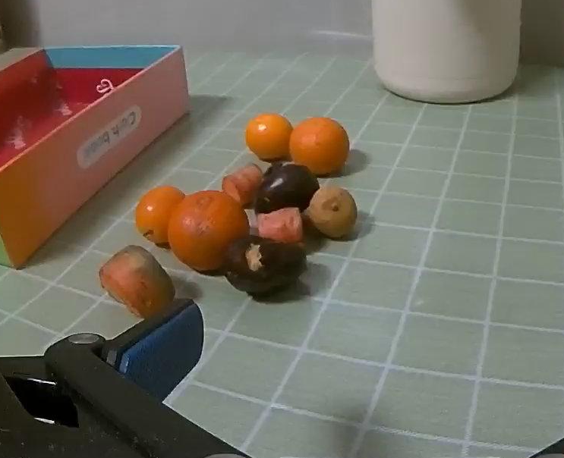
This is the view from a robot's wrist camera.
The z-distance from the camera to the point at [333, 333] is 9.9 inches.
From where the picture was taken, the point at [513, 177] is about 13.5 inches away.
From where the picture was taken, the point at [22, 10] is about 32.0 inches away.
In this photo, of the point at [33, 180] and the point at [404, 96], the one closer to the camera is the point at [33, 180].
